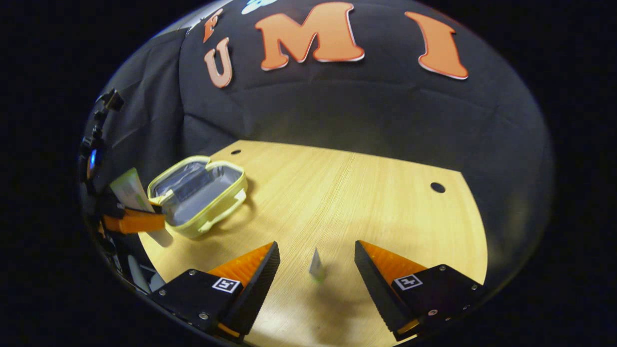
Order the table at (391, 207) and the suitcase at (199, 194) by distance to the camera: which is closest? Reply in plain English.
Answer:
The table is closest.
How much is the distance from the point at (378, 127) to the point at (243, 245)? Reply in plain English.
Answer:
It's about 54.6 cm.
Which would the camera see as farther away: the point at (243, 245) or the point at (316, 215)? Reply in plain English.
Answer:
The point at (316, 215) lies farther out.
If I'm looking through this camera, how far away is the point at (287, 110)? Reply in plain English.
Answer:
About 58.7 cm from the camera.
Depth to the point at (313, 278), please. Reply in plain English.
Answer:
I'd estimate 22.3 cm.
